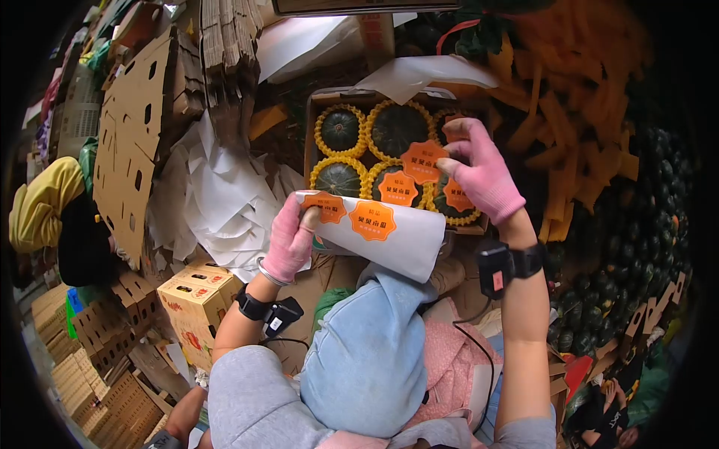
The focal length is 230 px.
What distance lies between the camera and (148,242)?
2.185ft

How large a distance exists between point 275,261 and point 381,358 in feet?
0.615

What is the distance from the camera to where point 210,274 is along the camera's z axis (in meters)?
0.547

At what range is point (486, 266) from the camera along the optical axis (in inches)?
8.84

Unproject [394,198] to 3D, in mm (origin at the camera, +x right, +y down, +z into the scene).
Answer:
(62, -47, 358)

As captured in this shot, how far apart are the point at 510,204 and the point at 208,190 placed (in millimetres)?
662

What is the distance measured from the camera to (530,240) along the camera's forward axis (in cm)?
21.1

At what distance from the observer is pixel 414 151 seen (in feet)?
0.876

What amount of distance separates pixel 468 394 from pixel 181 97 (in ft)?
3.067

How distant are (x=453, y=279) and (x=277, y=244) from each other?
0.403m

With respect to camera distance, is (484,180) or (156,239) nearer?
(484,180)

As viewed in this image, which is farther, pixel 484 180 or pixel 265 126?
pixel 265 126

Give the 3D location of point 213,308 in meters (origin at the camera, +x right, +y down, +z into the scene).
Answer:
(-0.333, 0.192, 0.442)

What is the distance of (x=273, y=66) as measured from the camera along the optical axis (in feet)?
0.938

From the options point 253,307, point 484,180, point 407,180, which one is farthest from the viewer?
point 407,180

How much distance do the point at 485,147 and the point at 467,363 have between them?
1.457 feet

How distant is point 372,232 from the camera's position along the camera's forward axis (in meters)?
0.302

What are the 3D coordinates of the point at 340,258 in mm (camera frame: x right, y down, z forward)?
(-37, 81, 588)

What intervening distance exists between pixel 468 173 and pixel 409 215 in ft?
0.317

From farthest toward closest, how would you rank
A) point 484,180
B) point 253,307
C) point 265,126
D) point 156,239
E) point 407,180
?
point 156,239, point 265,126, point 407,180, point 253,307, point 484,180

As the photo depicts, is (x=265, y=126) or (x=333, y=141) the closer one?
(x=333, y=141)

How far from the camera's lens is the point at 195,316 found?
1.392 feet

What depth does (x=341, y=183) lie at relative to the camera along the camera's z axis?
360 mm
